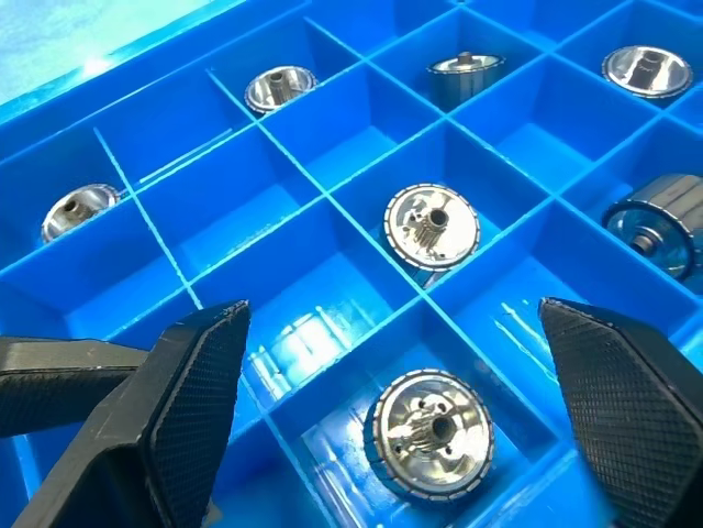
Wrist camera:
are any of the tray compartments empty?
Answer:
Yes, several of the compartments have nothing in them.
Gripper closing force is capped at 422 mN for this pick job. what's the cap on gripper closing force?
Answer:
The closing force is capped at 422 mN.
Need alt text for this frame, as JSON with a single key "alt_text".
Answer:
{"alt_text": "Wrist camera view of shiny cylindrical metal parts in a blue divided tray, with dark gripper fingers in the foreground"}
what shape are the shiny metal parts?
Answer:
Short cylinders
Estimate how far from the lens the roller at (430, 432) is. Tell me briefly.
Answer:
It's 0.117 metres away.
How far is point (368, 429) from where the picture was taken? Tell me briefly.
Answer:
About 0.122 metres.
